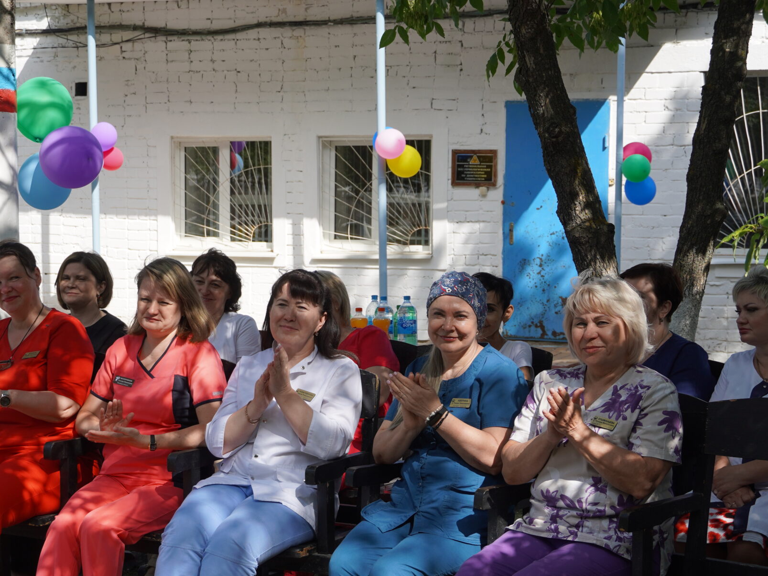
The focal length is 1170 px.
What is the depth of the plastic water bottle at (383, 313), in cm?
1056.2
